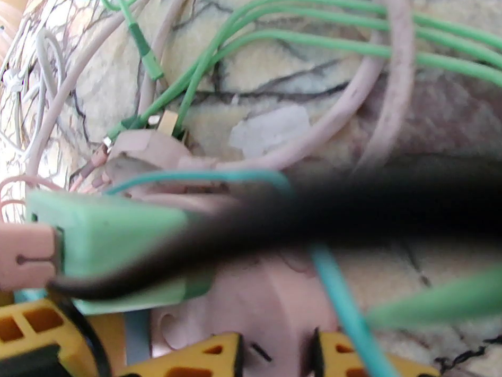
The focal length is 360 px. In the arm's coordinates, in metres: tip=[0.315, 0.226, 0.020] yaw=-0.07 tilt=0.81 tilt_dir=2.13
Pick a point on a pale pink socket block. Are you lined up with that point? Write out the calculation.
Pale pink socket block: at (273, 307)
Going straight down, the gripper lands at: (289, 319)
Gap right in the picture ~ -0.005 m
Gap up in the picture ~ 0.003 m
Picture right, in the arm's axes = (cos(yaw), sin(yaw)) = (cos(-0.07), sin(-0.07)) = (0.998, -0.070)
Picture up, in the arm's axes = (-sin(yaw), cos(yaw)) = (0.070, 0.998)
Move = gap right * picture right + gap up * picture up = -0.005 * (0.998, -0.070) + 0.003 * (0.070, 0.998) = (-0.005, 0.003) m
Goal = tip + move = (0.315, 0.226) + (-0.005, 0.003) = (0.310, 0.229) m
Distance to move = sqrt((-0.005)**2 + 0.003**2) = 0.006 m
Lined up (within 0.02 m)? 0.006 < 0.02, so yes
